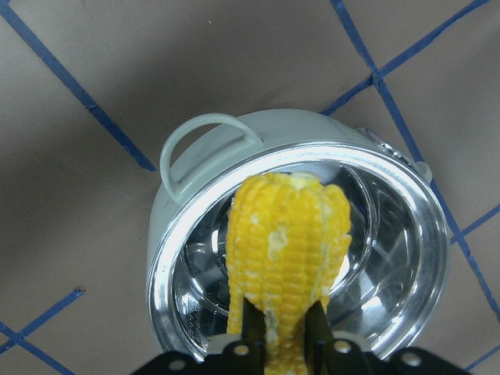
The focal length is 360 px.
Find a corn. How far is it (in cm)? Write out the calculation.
Pixel: (289, 240)
Opposite edges: (228, 274), (337, 274)
Apparent size = 337 - 228 = 109 px
True size ≈ 4.3 cm
Distance = focal length * true size / apparent size = 360 * 4.3 / 109 = 14.2 cm
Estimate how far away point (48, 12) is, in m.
0.296
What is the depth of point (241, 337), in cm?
12.6
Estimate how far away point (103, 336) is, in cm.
41.3
